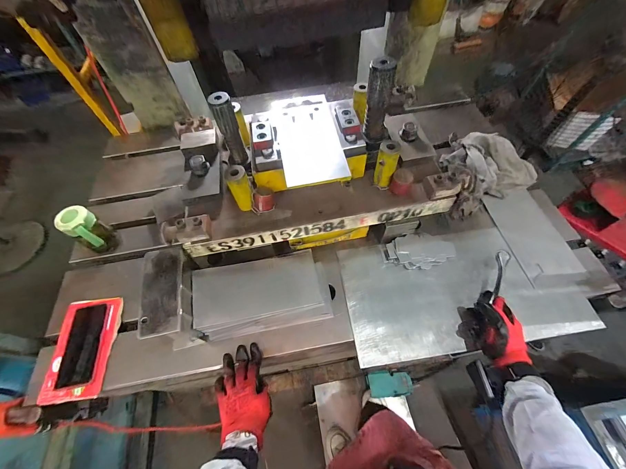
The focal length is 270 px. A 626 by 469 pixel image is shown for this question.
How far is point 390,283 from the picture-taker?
2.004 ft

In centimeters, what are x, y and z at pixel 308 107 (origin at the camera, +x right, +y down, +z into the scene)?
(-1.0, -28.7, 60.4)

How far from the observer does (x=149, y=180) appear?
0.815 metres

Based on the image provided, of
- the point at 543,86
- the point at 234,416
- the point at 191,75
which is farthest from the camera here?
the point at 543,86

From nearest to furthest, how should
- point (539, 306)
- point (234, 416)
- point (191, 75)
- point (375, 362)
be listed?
point (234, 416), point (375, 362), point (539, 306), point (191, 75)

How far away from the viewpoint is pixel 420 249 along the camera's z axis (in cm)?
61.6

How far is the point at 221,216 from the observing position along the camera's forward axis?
0.569m

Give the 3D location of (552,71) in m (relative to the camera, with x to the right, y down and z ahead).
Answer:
(1.672, -1.141, 1.866)

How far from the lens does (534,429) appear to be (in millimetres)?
359

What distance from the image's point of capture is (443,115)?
0.884 m

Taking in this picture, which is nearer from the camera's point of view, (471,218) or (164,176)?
(471,218)

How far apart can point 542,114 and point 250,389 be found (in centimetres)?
263.3

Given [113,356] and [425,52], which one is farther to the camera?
[425,52]

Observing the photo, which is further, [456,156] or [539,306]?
[456,156]

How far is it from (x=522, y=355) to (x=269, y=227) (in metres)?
0.501

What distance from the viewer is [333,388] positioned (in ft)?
3.988

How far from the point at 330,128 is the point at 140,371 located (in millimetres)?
678

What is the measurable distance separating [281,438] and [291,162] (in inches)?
47.30

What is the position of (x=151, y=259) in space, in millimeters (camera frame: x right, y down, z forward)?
(-310, 49, 515)

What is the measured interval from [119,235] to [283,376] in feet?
2.949

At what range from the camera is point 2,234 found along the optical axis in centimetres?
187.2

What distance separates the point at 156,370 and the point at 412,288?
2.032ft

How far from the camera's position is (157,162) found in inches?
36.23
